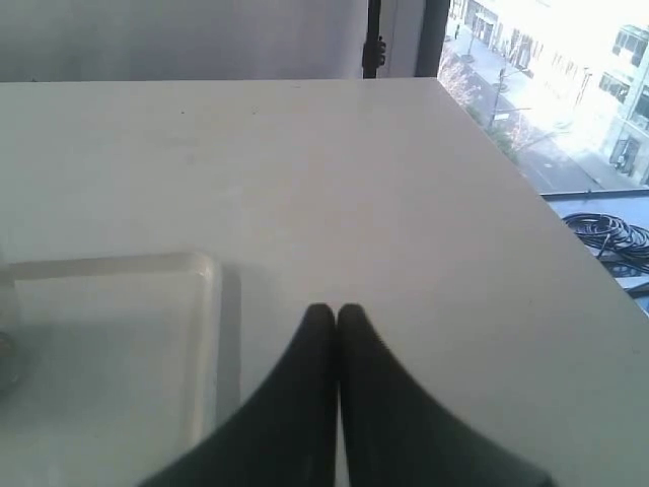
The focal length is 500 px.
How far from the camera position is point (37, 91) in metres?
0.668

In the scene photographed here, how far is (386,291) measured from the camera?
39.5cm

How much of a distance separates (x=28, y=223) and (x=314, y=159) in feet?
0.948

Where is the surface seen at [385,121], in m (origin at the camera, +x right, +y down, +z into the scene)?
(0.084, -0.134, 0.680)

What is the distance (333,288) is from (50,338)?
0.652ft

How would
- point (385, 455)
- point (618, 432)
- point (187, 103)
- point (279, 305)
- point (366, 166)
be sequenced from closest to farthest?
point (385, 455) → point (618, 432) → point (279, 305) → point (366, 166) → point (187, 103)

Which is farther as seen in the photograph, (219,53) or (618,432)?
(219,53)

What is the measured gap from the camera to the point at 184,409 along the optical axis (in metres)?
0.298

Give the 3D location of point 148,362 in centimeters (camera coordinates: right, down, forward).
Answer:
(-11.2, 9.2, 32.3)

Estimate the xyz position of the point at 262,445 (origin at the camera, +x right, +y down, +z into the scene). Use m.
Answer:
(-0.008, 0.029, 0.065)

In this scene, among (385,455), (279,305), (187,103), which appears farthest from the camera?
(187,103)

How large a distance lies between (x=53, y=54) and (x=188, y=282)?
1.715ft

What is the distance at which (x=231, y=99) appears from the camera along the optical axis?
700 millimetres

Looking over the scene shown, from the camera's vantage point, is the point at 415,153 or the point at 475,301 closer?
the point at 475,301

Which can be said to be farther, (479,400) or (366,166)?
(366,166)

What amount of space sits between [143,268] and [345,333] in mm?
329

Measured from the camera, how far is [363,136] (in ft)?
2.081

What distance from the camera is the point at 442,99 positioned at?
76.7 centimetres

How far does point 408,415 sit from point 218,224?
0.396 metres

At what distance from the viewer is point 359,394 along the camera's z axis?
80 millimetres

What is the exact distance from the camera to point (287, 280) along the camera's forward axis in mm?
398

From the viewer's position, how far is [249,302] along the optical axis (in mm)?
374

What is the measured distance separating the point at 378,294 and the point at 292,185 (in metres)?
0.178
